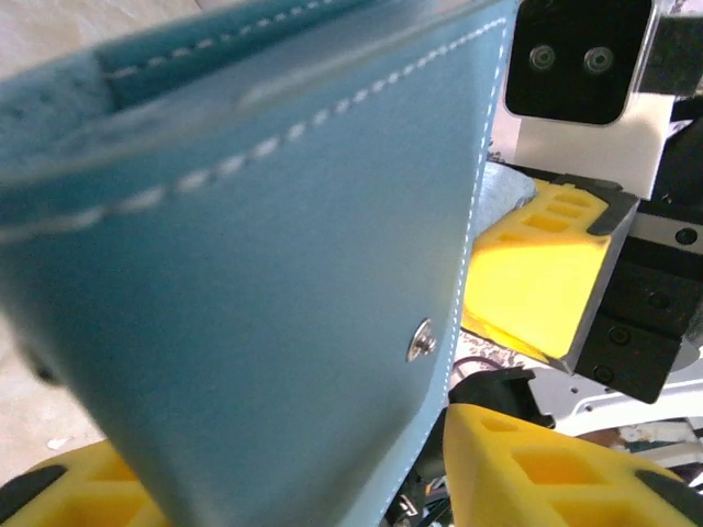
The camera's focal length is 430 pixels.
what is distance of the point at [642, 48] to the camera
13.7 cm.

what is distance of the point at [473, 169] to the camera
7.7 cm.

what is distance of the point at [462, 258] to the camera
8.7 cm.

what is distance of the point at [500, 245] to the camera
10.5 cm.

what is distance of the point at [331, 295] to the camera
5.8 cm.

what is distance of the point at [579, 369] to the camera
15.8 cm.

